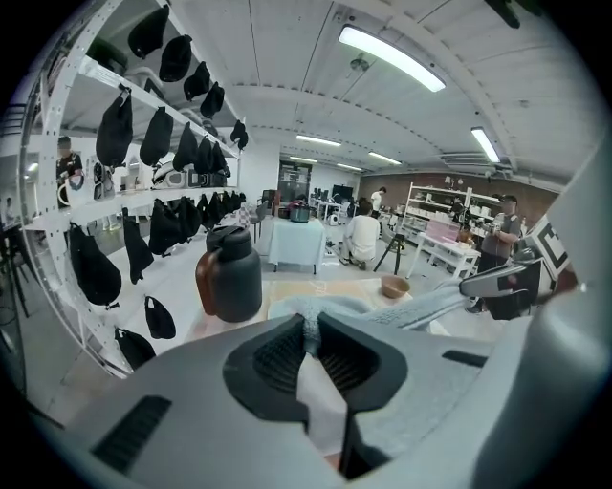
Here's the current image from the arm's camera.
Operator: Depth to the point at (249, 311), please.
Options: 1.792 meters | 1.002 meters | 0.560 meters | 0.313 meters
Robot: 0.313 meters
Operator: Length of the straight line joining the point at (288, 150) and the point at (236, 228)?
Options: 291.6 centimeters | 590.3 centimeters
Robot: 590.3 centimeters
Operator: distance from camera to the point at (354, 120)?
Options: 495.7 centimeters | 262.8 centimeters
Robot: 262.8 centimeters
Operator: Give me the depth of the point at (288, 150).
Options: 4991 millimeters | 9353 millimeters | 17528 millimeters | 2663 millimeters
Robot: 4991 millimeters
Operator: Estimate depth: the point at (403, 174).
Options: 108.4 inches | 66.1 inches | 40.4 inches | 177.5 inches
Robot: 177.5 inches
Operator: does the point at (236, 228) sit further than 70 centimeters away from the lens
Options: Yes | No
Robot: No
